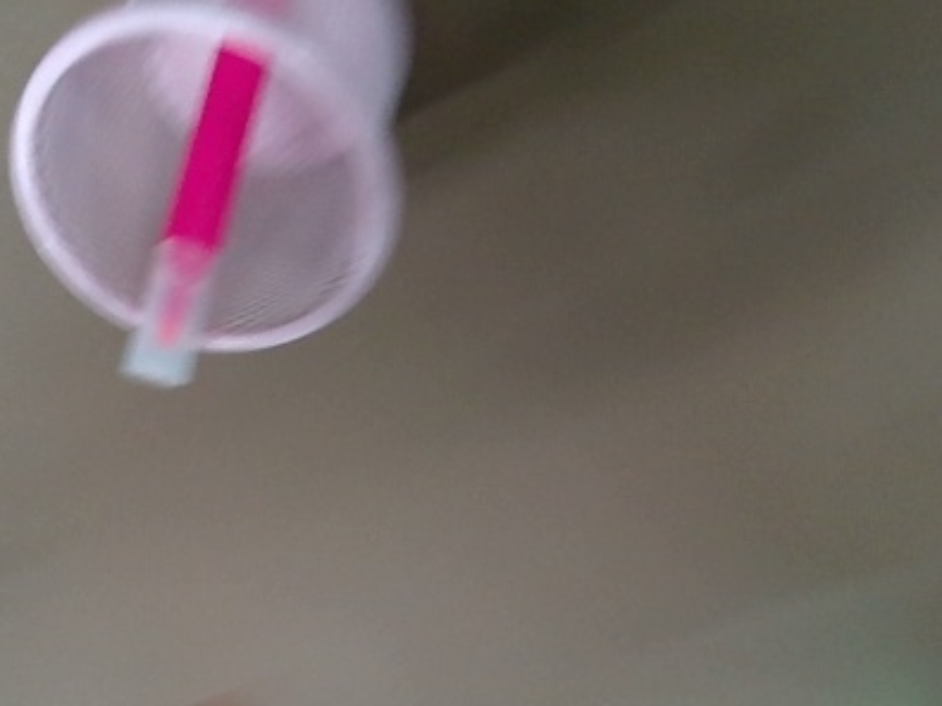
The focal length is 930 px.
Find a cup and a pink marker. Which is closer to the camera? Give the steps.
Cup: pixel (311, 56), depth: about 20.0 cm
Pink marker: pixel (211, 175), depth: about 24.7 cm
Compare the depths: 20.0 < 24.7
Closer: cup
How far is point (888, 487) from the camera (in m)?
0.391
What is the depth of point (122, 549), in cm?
47.6
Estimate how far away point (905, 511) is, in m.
0.400
